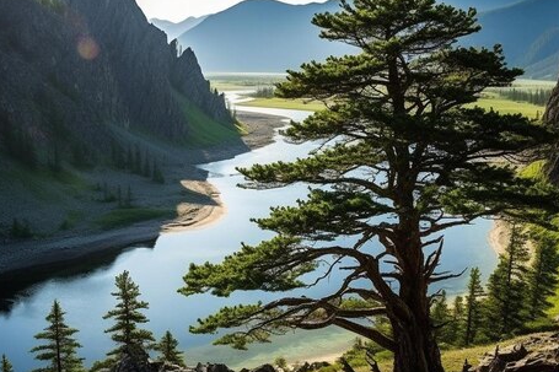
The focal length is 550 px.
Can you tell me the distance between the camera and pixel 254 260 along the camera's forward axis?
762 inches

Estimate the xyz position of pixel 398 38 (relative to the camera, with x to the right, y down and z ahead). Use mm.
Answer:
(3906, -4833, 18487)

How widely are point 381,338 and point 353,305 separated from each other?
2.37 meters

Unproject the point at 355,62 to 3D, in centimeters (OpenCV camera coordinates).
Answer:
(261, -426, 1927)

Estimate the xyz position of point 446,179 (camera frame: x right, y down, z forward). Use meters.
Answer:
(5.76, -0.20, 19.27)

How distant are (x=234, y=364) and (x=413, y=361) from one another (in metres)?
53.3

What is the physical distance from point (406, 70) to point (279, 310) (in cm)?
1036

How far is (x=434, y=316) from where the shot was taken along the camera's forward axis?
2364 inches

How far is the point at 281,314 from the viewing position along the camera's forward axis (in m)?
20.6

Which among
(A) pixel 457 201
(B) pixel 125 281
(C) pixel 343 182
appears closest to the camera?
(A) pixel 457 201

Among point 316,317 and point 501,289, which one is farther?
point 501,289

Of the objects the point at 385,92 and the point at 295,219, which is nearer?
the point at 295,219

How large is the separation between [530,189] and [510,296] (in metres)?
45.8

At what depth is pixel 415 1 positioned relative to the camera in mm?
18419

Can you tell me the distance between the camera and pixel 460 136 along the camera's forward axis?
17.7m

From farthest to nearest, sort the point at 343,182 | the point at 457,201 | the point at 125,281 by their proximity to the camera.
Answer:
the point at 125,281, the point at 343,182, the point at 457,201

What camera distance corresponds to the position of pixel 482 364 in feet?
82.6

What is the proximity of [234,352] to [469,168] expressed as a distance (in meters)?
60.0

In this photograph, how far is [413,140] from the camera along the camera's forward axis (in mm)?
17943

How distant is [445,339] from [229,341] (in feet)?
150

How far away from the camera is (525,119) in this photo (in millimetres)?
18282

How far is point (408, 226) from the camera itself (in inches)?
789
